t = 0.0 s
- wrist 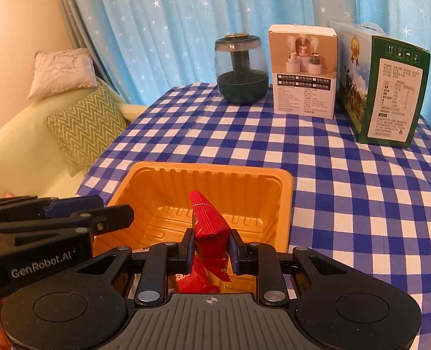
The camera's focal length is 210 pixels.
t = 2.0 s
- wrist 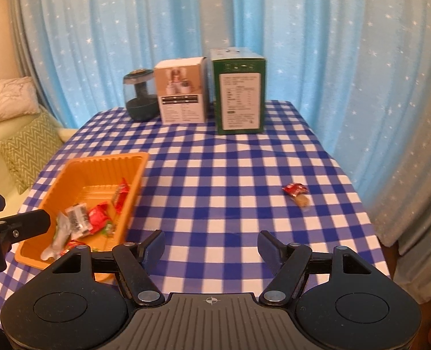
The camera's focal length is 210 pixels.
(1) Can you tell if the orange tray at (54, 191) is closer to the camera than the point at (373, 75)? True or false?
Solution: true
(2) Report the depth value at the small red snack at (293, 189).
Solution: about 387 millimetres
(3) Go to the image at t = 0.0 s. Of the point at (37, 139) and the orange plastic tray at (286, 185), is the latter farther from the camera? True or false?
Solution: false
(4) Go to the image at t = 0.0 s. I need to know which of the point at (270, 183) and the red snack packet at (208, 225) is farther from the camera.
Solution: the point at (270, 183)
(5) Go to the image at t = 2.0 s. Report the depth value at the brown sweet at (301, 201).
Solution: about 367 millimetres
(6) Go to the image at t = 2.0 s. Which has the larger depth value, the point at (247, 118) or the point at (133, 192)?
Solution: the point at (247, 118)
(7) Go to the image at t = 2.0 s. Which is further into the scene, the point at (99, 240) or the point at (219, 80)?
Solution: the point at (219, 80)
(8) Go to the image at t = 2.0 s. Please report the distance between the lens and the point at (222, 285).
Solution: about 273 millimetres
